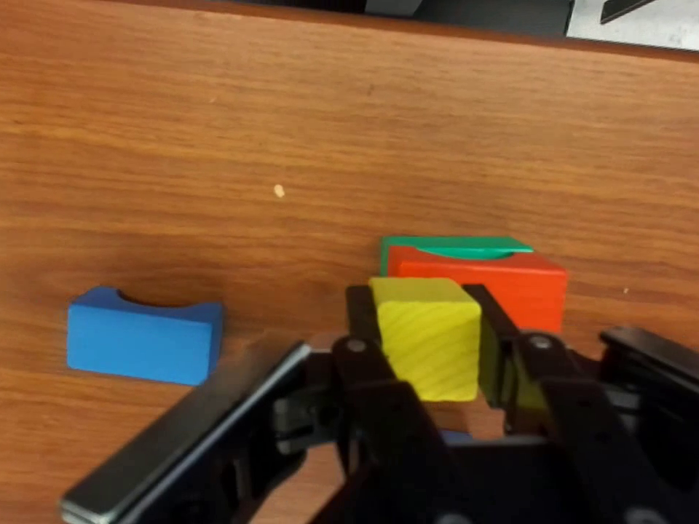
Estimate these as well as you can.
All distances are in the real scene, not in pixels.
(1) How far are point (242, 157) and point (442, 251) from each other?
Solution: 9.8 centimeters
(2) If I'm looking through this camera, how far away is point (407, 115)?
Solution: 23.3 centimeters
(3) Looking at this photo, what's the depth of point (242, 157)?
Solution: 23.5 centimeters
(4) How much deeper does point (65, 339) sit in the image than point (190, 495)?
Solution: 16.9 centimeters
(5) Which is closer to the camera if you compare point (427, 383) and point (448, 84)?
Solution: Point (427, 383)
